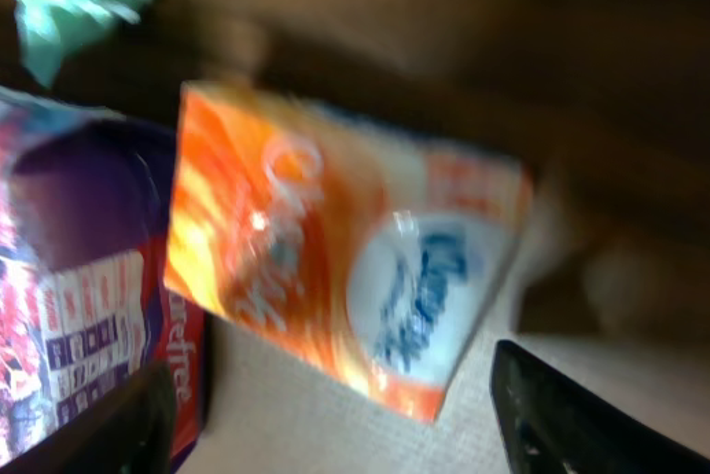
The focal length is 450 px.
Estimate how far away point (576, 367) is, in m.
0.099
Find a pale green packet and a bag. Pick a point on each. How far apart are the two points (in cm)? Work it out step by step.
Pale green packet: at (72, 11), depth ~ 10.2 cm
Bag: at (346, 219), depth ~ 8.3 cm
Gap in the image plane ~ 7.8 cm
Depth gap = 10.2 - 8.3 = 1.9 cm
Distance = sqrt(gap in the image plane**2 + depth gap**2) = sqrt(7.8**2 + 1.9**2) = 8.0 cm
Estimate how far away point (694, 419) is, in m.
0.091
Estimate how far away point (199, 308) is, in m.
0.145
